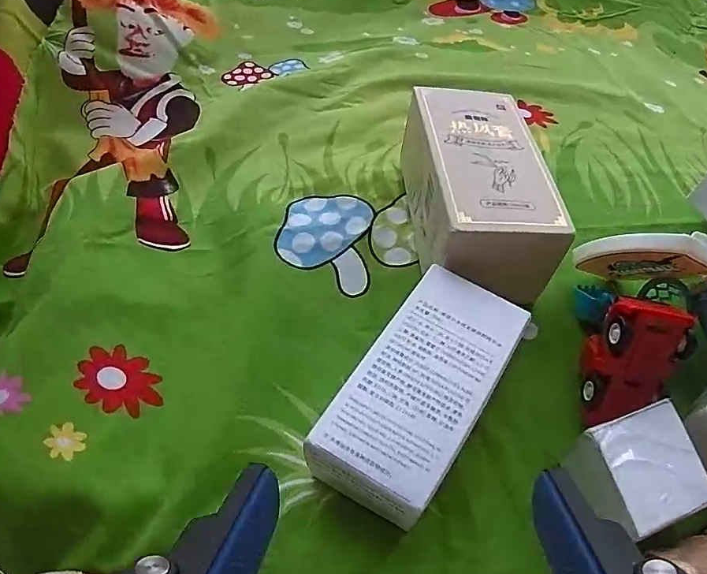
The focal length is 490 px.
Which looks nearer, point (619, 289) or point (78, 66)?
point (619, 289)

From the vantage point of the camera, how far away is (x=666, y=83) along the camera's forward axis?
35.0cm

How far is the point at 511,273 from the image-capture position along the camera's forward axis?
0.190 m

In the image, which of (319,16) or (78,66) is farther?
(319,16)

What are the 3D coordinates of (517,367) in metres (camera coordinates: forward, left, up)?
(0.194, -0.069, -0.033)

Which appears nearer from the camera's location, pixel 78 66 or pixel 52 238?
pixel 52 238

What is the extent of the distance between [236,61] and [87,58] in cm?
11.8

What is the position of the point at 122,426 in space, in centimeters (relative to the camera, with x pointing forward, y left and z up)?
(16.1, 8.7, -4.9)

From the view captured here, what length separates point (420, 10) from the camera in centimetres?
39.5

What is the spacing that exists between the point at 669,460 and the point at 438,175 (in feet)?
0.451

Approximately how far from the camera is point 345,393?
14.8 centimetres

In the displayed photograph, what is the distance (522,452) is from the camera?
172 millimetres

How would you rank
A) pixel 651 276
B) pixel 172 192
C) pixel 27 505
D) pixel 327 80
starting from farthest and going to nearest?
pixel 327 80 > pixel 172 192 > pixel 651 276 > pixel 27 505

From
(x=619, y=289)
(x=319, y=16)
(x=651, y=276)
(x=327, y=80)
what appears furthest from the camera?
(x=319, y=16)

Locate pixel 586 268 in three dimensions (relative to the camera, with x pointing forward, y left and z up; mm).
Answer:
(208, -108, 11)

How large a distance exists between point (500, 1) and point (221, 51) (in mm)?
270

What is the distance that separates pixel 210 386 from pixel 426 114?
14.6 cm

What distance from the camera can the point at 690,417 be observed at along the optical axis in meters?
0.152

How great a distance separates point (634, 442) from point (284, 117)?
266mm

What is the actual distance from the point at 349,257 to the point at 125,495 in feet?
0.453

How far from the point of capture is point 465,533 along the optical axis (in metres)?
0.154

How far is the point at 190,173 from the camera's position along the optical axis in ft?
0.826

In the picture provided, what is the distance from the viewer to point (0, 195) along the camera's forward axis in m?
0.197
